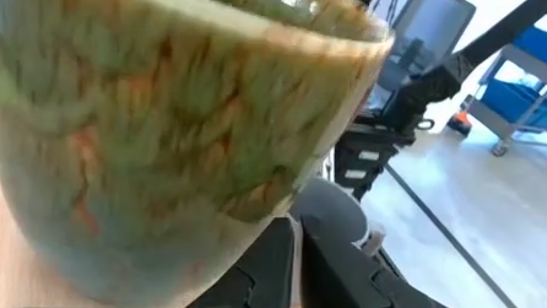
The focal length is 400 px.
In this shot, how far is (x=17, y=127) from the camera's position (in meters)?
0.08

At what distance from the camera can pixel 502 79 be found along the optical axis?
328.4cm

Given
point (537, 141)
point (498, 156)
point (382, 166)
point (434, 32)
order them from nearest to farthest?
point (382, 166) < point (434, 32) < point (498, 156) < point (537, 141)

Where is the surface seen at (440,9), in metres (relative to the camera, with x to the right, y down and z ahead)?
(1.125, -0.976, 2.745)

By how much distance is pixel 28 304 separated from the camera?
0.12m

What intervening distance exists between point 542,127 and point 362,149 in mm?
3354

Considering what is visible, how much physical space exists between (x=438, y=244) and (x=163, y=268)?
2.08 meters

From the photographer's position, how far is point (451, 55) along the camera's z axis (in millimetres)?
624

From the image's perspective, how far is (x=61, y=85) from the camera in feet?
0.23

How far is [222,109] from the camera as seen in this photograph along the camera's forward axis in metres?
0.07

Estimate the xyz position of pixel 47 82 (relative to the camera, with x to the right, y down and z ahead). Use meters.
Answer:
(-0.042, -0.013, 0.072)

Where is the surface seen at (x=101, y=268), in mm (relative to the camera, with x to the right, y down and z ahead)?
(-42, 28, 94)

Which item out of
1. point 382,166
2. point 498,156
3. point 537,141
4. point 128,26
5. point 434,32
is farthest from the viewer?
point 537,141

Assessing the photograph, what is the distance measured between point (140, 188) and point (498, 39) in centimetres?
62.7

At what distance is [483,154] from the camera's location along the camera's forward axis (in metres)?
3.23

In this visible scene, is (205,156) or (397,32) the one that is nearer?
(205,156)

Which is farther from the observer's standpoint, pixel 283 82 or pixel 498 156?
pixel 498 156

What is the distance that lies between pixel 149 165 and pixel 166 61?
0.02 meters

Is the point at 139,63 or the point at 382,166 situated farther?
the point at 382,166

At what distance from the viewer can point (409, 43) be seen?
114.59 inches

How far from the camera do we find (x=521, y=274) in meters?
2.02

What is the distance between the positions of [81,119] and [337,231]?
0.30m
